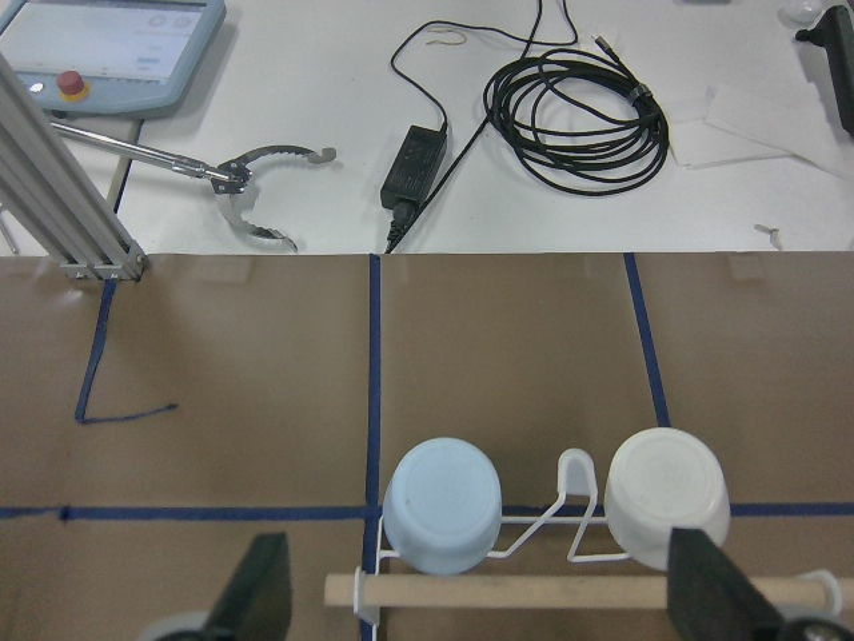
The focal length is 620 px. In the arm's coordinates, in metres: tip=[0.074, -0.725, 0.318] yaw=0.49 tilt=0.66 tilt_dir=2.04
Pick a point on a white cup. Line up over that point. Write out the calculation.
White cup: pixel (443, 494)
Going straight down, the gripper lands at: (457, 610)
Gap right in the picture ~ -0.005 m
Gap up in the picture ~ 0.057 m
Picture right, in the arm's axes = (cos(yaw), sin(yaw)) = (cos(0.49), sin(0.49)) = (0.882, 0.471)
Picture up, in the arm's axes = (-sin(yaw), cos(yaw)) = (-0.471, 0.882)
Move = gap right * picture right + gap up * picture up = -0.005 * (0.882, 0.471) + 0.057 * (-0.471, 0.882) = (-0.031, 0.048) m
New position = tip + move = (0.074, -0.725) + (-0.031, 0.048) = (0.043, -0.677) m
Length of the move = sqrt((-0.031)**2 + 0.048**2) = 0.057 m
Already lined up (within 0.02 m)? 0.057 >= 0.02, so no
